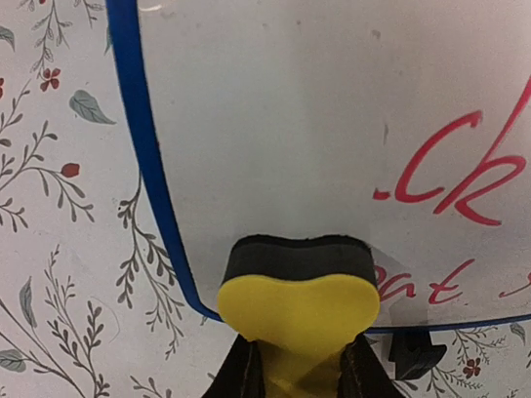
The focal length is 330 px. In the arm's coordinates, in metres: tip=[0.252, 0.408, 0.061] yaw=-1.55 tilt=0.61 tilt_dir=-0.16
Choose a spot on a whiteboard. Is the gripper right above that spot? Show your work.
Whiteboard: pixel (393, 90)
Where the gripper would land: (301, 333)
Error right in the image ≈ 0.010 m
Error up in the image ≈ 0.058 m
Image right, in the arm's axes = (cos(yaw), sin(yaw)) = (cos(-1.55), sin(-1.55)) = (0.021, -1.000)
Image up, in the arm's axes = (-sin(yaw), cos(yaw)) = (1.000, 0.021)
Move = error right * image right + error up * image up = 0.010 * (0.021, -1.000) + 0.058 * (1.000, 0.021) = (0.058, -0.009) m
Goal = tip + move = (0.252, 0.408) + (0.058, -0.009) = (0.310, 0.399) m
Length of the move = sqrt(0.058^2 + (-0.009)^2) = 0.059 m
Lined up (within 0.02 m)? 0.059 >= 0.02, so no
